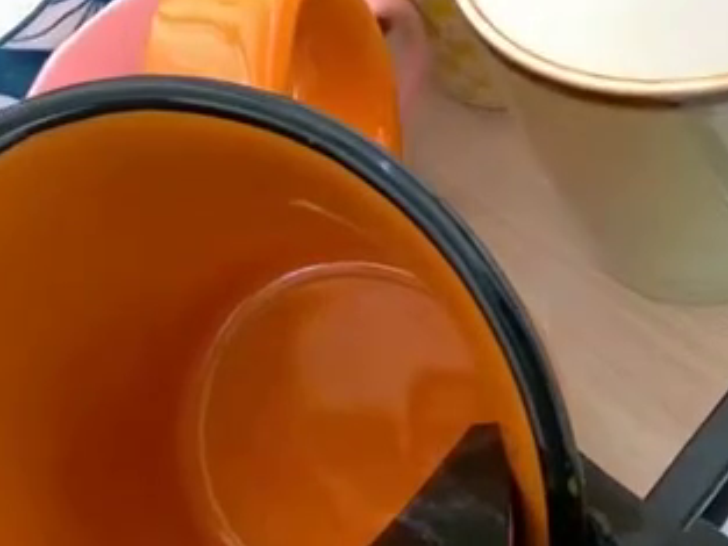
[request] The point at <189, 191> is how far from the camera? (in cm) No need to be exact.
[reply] 12
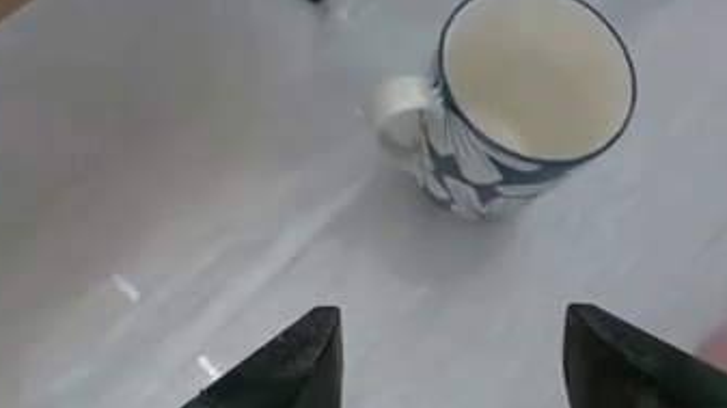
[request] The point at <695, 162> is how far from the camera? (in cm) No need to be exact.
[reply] 40
